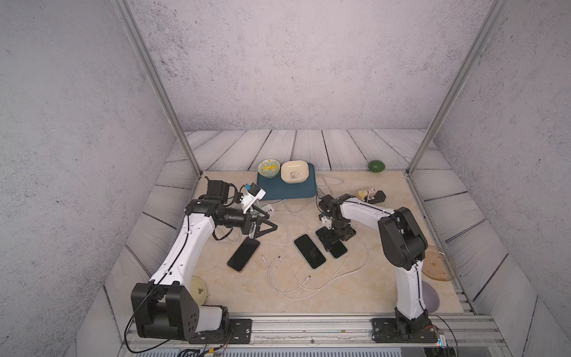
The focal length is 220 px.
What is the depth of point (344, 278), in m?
0.862
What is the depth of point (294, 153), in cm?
119.0
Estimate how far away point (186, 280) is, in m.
0.440
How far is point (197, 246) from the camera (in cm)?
49.6
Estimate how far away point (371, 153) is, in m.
1.195
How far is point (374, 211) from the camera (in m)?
0.623
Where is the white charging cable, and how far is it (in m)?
(274, 274), 0.873 m
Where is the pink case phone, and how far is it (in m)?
(239, 259), 0.908 m
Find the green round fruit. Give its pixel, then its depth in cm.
(375, 166), 120.3 cm
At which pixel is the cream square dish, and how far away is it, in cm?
(292, 171), 119.4 cm
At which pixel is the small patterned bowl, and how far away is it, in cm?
(267, 168), 121.1 cm
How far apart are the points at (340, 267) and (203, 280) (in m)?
0.535
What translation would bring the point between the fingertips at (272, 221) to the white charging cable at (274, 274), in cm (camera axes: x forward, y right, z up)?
14.4, -0.7, -22.5
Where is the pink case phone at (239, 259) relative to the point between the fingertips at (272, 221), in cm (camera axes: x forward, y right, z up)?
17.9, -15.0, -18.1
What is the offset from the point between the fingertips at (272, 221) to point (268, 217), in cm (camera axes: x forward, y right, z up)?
4.2, -1.9, 0.9
